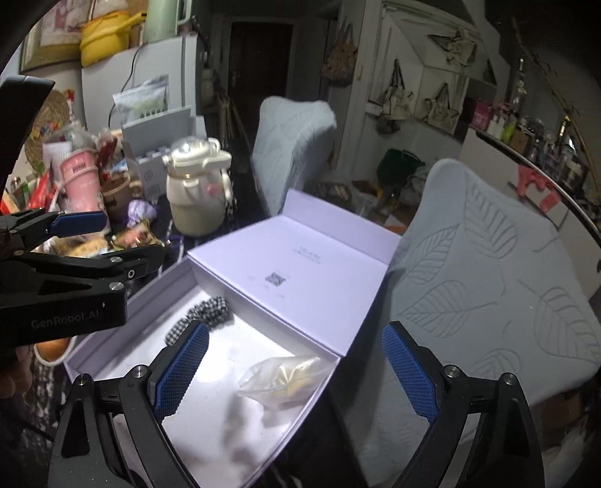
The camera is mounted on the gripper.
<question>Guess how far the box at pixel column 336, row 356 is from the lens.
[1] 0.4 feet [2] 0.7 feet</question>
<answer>[2] 0.7 feet</answer>
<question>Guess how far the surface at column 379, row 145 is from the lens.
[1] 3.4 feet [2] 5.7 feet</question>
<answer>[2] 5.7 feet</answer>
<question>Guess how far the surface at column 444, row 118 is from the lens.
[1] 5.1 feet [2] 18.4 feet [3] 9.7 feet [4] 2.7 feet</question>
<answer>[1] 5.1 feet</answer>
